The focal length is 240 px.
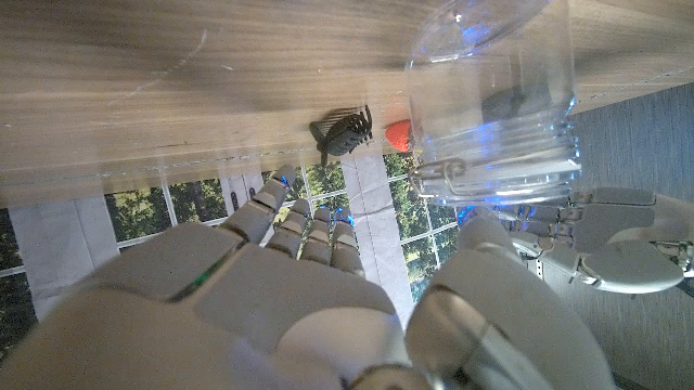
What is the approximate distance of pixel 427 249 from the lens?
2.692 ft

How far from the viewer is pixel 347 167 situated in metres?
0.740

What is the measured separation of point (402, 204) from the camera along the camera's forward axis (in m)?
0.802

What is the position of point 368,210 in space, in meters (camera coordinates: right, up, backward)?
(0.053, -0.020, -0.756)

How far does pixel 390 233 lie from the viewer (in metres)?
0.777

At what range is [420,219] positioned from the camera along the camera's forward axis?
82.0 centimetres

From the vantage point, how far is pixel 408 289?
30.73 inches

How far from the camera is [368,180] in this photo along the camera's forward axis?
76.3 centimetres

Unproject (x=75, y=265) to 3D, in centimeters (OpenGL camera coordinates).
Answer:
(-59.2, -12.4, -52.2)

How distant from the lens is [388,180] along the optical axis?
0.790m

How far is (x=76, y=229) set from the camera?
525mm
